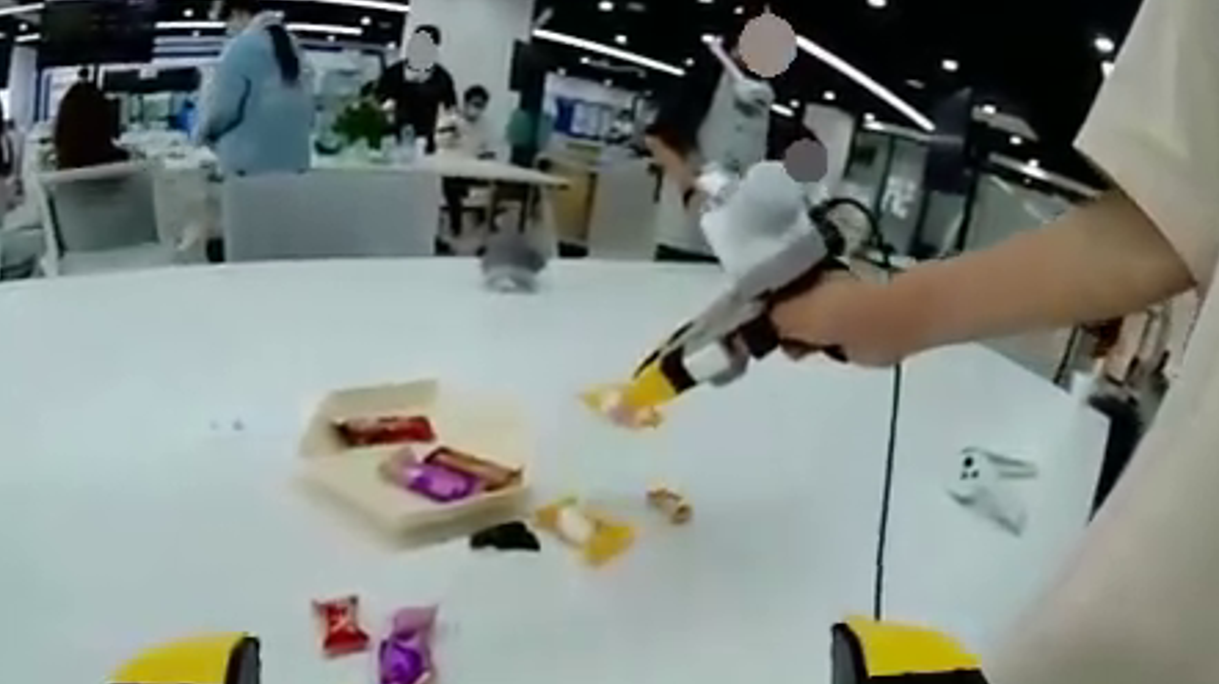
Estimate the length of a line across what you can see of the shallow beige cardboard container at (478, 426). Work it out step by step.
Real span ~ 20.4 cm
Opposite edges: (301, 461), (530, 461)
Span in pixels = 530 - 301 = 229 px
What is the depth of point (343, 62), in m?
5.15
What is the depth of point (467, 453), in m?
0.54
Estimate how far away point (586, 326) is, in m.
0.92
